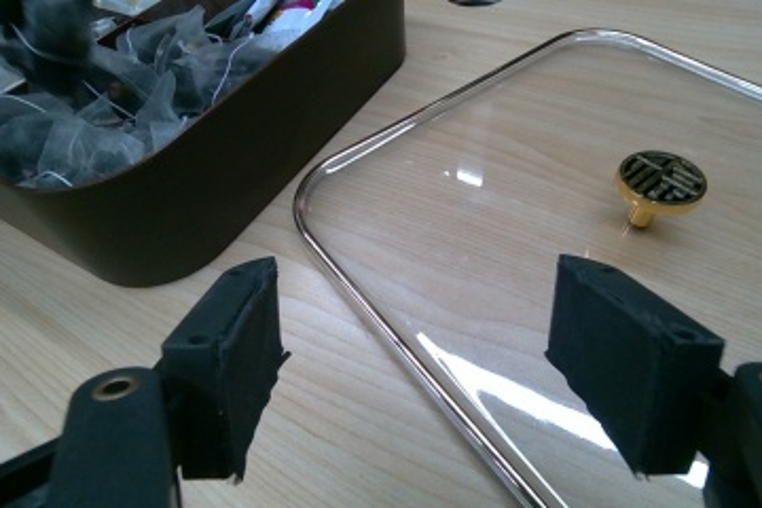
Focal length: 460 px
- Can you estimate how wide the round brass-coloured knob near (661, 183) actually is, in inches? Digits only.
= 1.3
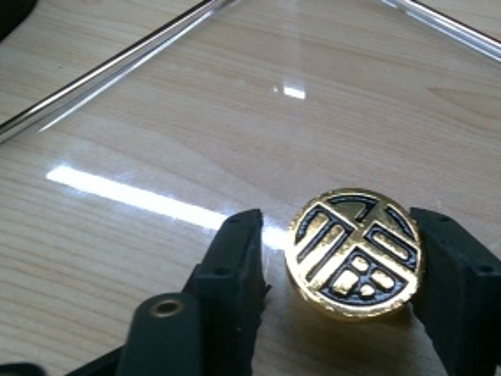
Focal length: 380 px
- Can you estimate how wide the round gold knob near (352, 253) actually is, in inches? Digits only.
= 1.2
